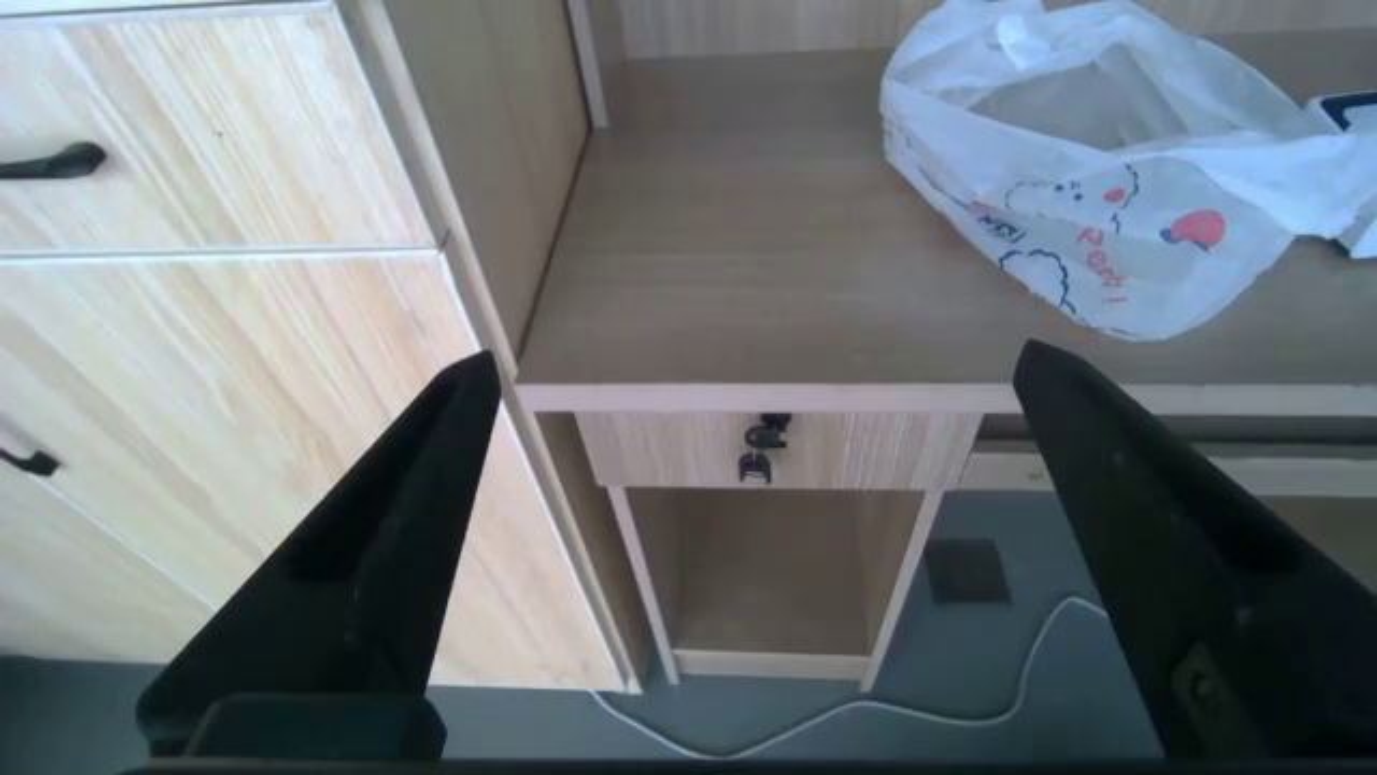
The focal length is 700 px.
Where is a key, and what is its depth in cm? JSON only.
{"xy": [758, 440], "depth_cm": 48.1}
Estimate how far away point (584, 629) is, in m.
0.757
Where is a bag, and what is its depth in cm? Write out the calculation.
Location: (1119, 162)
Opposite edges: (887, 71), (1292, 240)
Apparent size = sqrt((1292 - 887)^2 + (240 - 71)^2) = 439 px
Physical size ≈ 25.7 cm
Depth = focal length * physical size / apparent size = 700 * 25.7 / 439 = 41.0 cm
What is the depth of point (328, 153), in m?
0.337
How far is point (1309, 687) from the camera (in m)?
0.069
